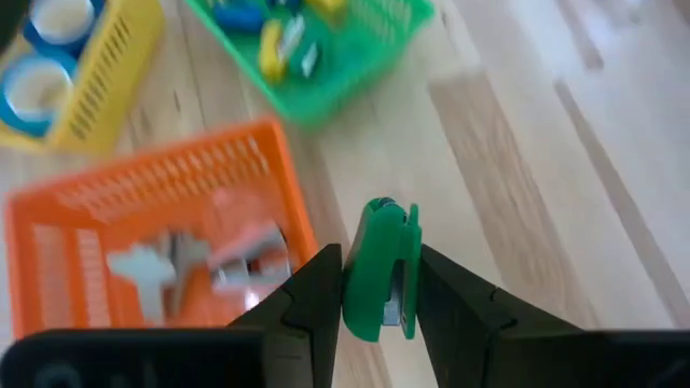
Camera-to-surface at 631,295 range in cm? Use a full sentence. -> The distance from the camera to the surface at 631,295 is 21.9 centimeters.
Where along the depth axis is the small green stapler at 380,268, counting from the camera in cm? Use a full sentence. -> The camera depth at the small green stapler at 380,268 is 9.2 centimeters.
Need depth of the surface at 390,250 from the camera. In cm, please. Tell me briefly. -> The camera depth at the surface at 390,250 is 9.2 centimeters.
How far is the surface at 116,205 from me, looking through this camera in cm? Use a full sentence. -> Along the camera's viewing axis, the surface at 116,205 is 22.0 centimeters out.
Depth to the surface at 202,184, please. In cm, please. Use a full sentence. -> Judging by eye, the surface at 202,184 is 22.8 centimeters from the camera.
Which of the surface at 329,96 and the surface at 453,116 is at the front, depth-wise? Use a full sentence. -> Comparing how far the surface at 329,96 and the surface at 453,116 are from the camera, the nearer is the surface at 329,96.
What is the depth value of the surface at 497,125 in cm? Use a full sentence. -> The photo places the surface at 497,125 at a depth of 24.9 centimeters.
